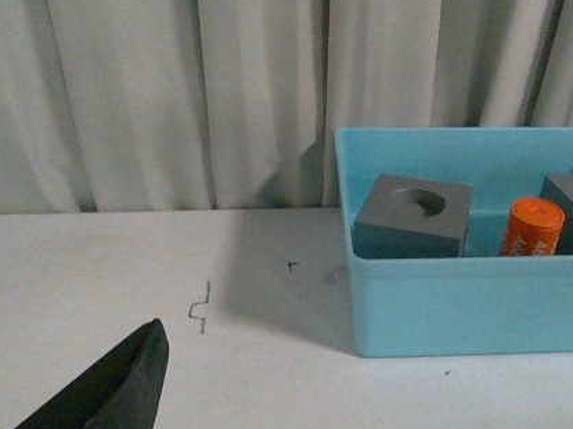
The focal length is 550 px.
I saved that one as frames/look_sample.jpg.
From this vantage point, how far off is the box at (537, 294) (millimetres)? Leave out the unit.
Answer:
390
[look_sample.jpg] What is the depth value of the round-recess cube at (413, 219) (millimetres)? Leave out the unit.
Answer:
457
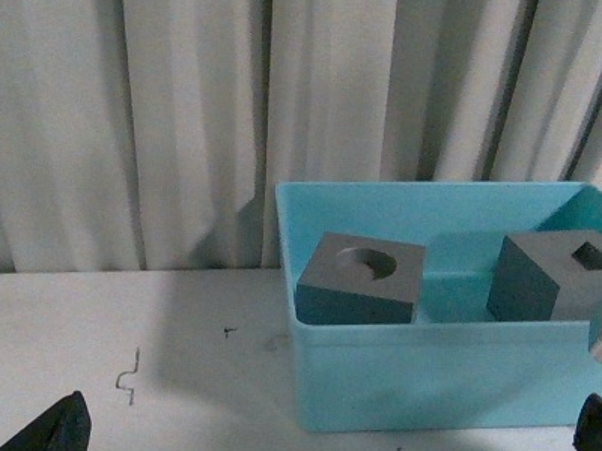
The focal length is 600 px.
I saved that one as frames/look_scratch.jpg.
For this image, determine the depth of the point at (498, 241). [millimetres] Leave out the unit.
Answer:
632
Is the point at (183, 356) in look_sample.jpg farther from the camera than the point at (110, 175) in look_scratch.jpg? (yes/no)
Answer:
no
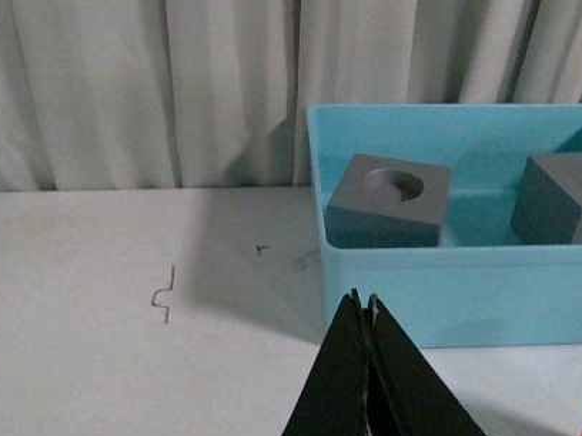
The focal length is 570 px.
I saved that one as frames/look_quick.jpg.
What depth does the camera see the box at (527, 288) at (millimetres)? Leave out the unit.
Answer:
396
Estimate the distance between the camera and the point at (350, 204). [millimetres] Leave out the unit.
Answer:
445
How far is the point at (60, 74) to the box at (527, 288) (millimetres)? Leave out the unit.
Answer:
442
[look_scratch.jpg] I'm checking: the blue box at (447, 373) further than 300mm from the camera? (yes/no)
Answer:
yes
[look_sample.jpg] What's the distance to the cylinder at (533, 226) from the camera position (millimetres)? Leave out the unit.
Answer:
429
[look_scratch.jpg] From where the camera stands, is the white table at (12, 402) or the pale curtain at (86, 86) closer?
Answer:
white table
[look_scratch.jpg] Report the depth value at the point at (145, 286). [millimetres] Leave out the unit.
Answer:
597
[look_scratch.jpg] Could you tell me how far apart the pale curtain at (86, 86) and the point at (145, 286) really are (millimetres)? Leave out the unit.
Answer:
200
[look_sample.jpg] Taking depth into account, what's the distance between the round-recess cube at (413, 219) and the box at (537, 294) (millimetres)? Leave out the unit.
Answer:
116
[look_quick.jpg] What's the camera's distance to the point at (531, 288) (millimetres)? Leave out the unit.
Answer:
396
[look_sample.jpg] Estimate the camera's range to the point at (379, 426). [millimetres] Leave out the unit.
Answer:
383
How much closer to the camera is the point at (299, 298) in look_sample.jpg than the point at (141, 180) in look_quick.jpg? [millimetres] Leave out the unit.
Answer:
114
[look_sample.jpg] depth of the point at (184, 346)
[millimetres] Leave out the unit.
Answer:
460
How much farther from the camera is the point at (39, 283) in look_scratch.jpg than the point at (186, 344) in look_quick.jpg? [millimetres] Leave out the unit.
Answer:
151
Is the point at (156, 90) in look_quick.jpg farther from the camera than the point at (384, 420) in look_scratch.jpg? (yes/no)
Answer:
yes
